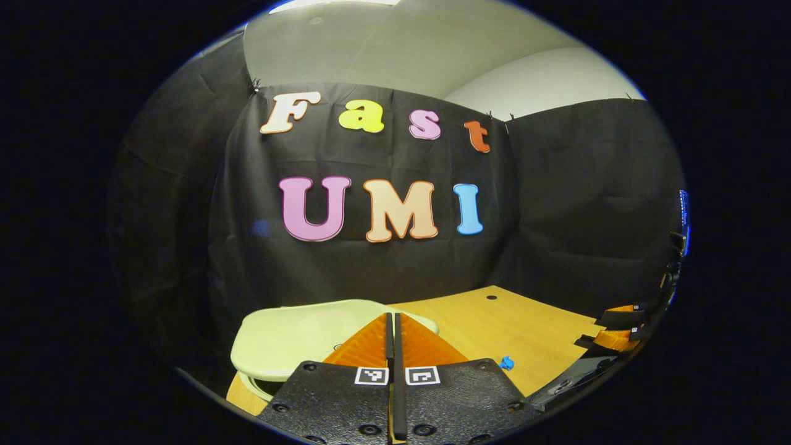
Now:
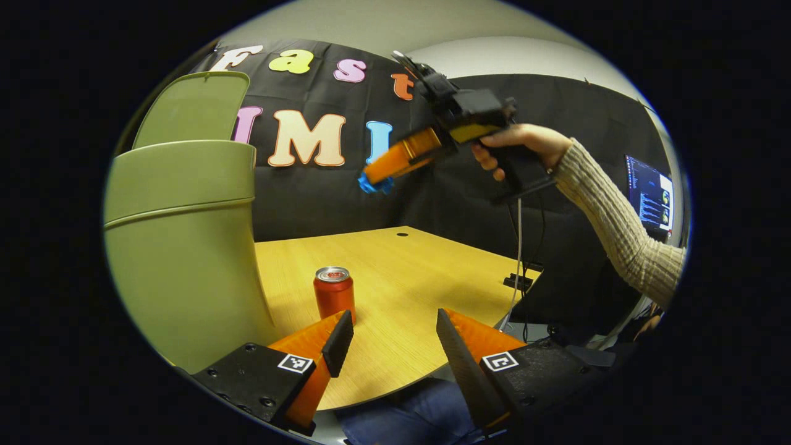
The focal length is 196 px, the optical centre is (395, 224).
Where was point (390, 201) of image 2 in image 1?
[480, 261]
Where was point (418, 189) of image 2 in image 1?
[505, 247]
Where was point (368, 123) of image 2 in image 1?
[455, 187]
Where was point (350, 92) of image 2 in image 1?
[430, 152]
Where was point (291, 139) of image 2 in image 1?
[386, 213]
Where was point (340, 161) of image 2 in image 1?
[433, 231]
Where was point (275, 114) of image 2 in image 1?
[365, 184]
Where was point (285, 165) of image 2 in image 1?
[383, 241]
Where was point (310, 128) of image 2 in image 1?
[402, 199]
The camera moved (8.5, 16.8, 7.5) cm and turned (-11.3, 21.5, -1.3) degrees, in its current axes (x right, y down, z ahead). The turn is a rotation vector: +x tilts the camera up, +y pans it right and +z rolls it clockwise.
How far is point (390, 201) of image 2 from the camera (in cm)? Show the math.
In image 1: (480, 261)
Lens distortion: too large to triangulate
Estimated depth ≈ 97.3 cm
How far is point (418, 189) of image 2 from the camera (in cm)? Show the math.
In image 1: (505, 247)
Lens distortion: too large to triangulate
Estimated depth ≈ 107.5 cm
